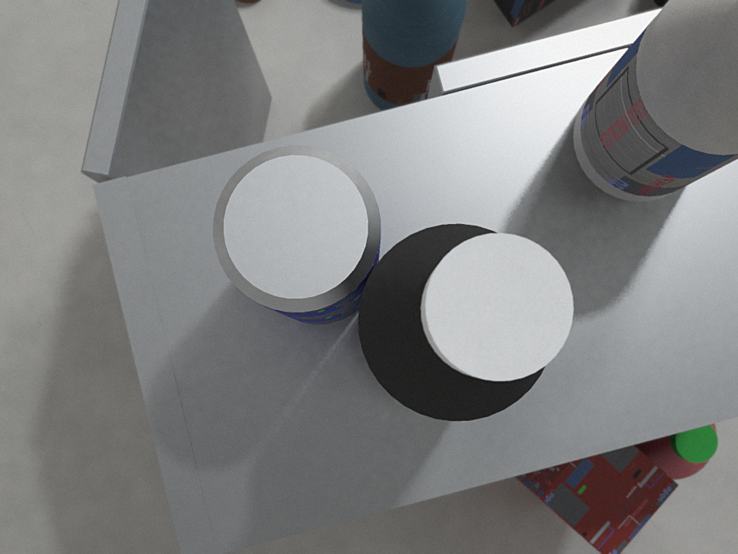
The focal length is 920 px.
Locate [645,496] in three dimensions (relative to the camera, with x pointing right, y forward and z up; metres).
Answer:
(0.181, 0.603, -0.144)

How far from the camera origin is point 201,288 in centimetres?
41.9

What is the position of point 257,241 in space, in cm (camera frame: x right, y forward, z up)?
(-3.4, 28.6, 1.1)

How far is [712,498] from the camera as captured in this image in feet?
2.69

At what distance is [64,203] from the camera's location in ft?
2.76

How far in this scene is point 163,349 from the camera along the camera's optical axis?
0.42 meters

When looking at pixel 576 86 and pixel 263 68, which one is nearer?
pixel 576 86

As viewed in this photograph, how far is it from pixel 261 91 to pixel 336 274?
53.0cm

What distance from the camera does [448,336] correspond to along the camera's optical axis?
186mm

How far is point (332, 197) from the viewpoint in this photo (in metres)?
0.29

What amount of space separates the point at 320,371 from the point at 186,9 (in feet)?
0.72

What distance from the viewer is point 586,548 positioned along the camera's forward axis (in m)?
0.81

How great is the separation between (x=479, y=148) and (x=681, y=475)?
387 millimetres

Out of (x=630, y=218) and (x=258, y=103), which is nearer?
(x=630, y=218)

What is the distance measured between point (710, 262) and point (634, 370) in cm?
6.0

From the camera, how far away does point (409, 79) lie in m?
0.73

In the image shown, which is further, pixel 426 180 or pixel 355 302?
pixel 426 180
